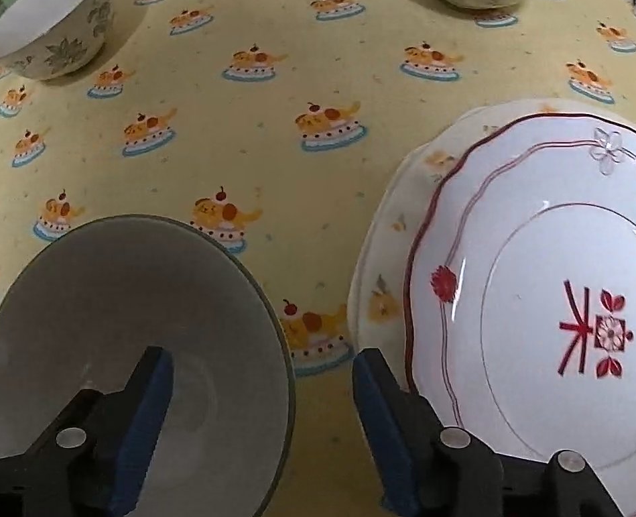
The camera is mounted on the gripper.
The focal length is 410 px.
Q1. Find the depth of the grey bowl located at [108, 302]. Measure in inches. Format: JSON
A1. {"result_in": 5.6}

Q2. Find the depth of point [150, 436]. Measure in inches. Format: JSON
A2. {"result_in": 3.4}

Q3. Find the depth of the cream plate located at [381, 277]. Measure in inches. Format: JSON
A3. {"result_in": 5.8}

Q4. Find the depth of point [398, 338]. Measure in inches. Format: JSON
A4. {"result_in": 5.4}

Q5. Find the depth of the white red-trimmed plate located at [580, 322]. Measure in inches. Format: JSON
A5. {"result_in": 5.8}

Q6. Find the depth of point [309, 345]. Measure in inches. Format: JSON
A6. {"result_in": 7.2}

